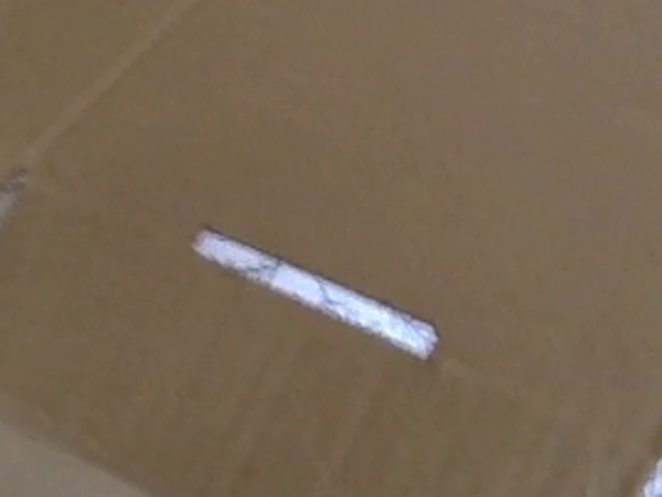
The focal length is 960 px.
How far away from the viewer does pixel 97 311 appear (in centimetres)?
20.8

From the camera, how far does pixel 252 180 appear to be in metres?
0.226

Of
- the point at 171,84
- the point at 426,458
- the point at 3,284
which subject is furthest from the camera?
the point at 171,84

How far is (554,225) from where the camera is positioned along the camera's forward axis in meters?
0.222

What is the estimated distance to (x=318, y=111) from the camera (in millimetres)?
239

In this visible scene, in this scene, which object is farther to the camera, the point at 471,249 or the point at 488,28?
the point at 488,28

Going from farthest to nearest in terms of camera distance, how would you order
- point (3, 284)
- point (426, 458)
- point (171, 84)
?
1. point (171, 84)
2. point (3, 284)
3. point (426, 458)

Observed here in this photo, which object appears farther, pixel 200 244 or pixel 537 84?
pixel 537 84

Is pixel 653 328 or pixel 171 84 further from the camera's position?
pixel 171 84

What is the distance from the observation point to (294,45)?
0.827 feet

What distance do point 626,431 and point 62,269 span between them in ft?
0.408

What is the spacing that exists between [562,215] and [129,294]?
9.8 cm

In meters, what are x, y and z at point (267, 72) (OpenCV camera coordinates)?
(-0.017, -0.044, 0.246)

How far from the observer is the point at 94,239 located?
0.217 meters

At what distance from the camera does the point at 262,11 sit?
26.0 centimetres

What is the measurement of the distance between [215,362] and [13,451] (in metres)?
0.053

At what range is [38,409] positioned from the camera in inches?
7.83

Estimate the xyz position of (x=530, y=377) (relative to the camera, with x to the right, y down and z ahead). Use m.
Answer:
(0.040, 0.027, 0.201)

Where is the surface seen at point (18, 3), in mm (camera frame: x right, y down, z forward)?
(-87, -68, 264)

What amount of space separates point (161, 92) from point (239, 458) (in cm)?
9.9

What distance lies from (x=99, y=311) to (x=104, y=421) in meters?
0.025

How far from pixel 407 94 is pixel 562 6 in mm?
52

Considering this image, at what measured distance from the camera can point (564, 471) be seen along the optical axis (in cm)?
19.1
